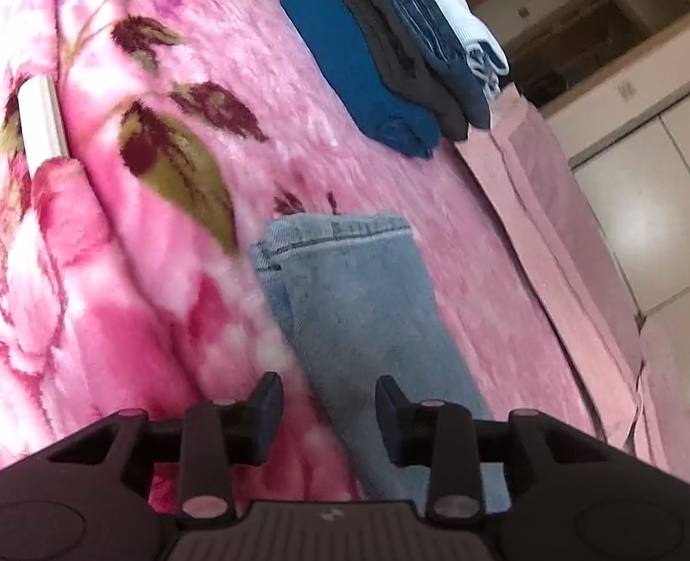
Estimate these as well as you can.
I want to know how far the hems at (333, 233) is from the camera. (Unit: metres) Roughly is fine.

about 0.23 metres

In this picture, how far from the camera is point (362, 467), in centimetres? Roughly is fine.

about 17 centimetres

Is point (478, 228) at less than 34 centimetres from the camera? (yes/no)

no

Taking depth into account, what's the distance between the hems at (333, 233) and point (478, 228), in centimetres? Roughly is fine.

about 46 centimetres

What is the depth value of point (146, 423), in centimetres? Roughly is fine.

about 9 centimetres

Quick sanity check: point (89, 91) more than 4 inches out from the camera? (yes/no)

yes

